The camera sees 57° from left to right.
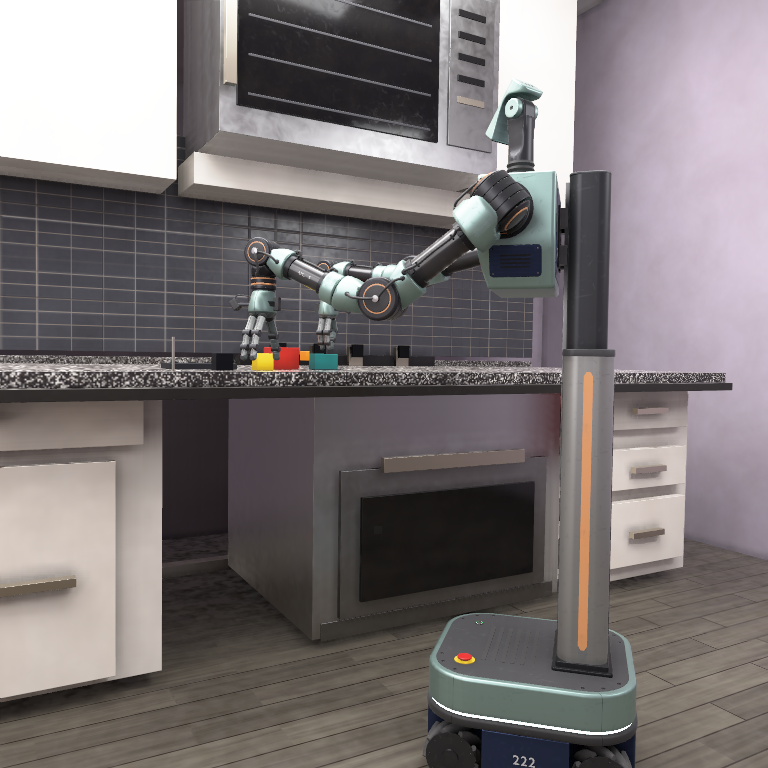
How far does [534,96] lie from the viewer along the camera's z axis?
1.657 meters

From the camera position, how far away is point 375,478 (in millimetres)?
2369

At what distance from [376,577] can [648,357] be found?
235.1cm

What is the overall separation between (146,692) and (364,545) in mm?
774

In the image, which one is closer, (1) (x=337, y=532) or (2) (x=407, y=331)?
(1) (x=337, y=532)

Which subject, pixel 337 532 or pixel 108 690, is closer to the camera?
pixel 108 690

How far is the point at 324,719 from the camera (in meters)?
1.843

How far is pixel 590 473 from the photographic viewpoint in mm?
1556

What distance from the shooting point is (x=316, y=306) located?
2260 millimetres

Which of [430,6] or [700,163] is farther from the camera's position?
[700,163]

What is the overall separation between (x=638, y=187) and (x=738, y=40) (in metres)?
0.845

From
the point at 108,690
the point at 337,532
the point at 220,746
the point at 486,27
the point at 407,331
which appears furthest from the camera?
the point at 407,331

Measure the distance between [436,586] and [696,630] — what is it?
0.927 m

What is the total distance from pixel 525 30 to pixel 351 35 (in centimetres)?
113.7

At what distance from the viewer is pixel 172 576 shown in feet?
9.803

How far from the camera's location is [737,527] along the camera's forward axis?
3.515m

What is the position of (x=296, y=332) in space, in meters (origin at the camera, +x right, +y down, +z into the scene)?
(-0.399, -0.235, 3.226)

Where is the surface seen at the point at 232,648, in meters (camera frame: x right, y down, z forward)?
(-0.488, 0.852, 2.279)

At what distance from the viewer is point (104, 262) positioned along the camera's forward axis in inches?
110.84

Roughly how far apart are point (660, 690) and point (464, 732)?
78.0cm

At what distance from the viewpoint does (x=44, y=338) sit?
2.722m

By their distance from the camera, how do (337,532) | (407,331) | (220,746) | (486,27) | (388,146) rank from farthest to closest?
(407,331)
(486,27)
(388,146)
(337,532)
(220,746)

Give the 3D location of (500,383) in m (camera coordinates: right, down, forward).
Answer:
(0.382, -0.002, 2.320)
